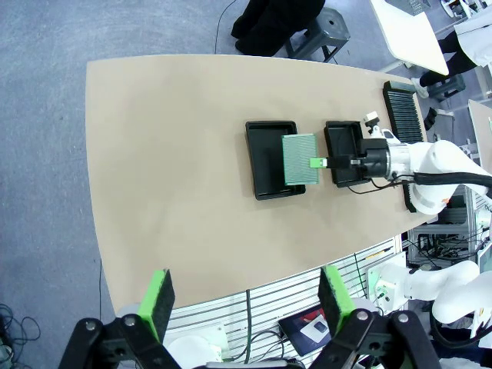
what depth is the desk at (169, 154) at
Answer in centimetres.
60 cm
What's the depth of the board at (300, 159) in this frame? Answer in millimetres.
637 mm
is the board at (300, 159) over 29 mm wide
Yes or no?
yes
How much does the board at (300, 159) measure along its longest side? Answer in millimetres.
117 mm
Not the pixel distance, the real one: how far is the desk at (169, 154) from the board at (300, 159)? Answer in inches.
12 in
